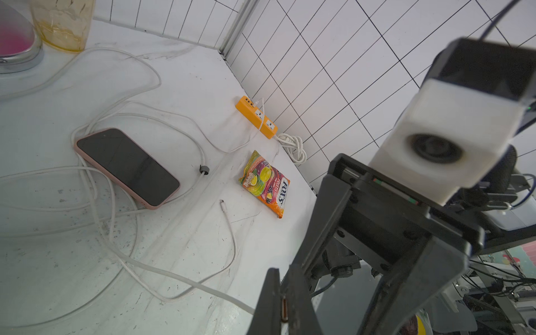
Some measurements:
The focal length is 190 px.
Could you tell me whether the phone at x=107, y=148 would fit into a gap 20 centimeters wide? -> yes
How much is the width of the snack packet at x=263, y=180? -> 14.1 centimeters
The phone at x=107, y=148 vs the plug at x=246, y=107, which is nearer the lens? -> the phone
